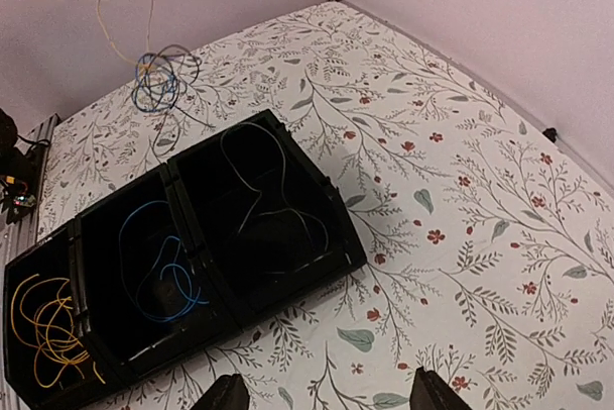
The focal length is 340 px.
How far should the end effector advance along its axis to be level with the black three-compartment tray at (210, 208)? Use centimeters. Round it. About 28cm.
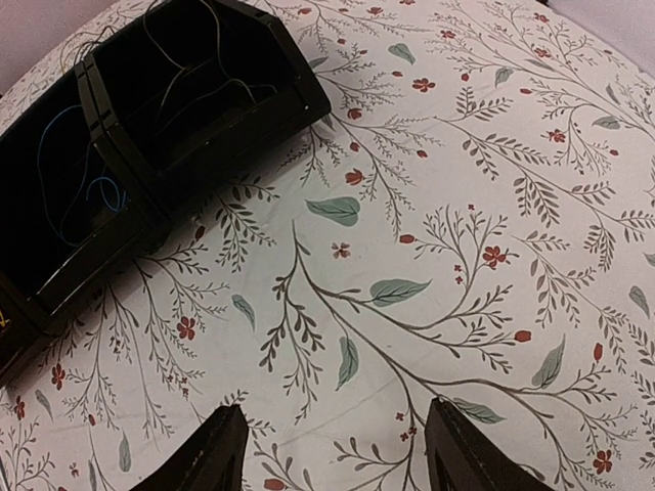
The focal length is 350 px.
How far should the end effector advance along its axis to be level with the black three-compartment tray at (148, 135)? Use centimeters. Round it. About 21cm.
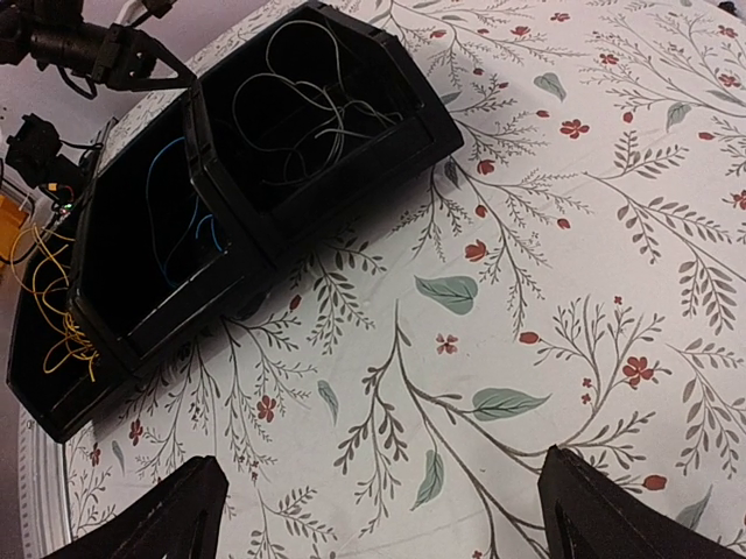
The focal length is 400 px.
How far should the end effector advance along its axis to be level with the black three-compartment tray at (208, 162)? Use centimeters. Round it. About 13cm.
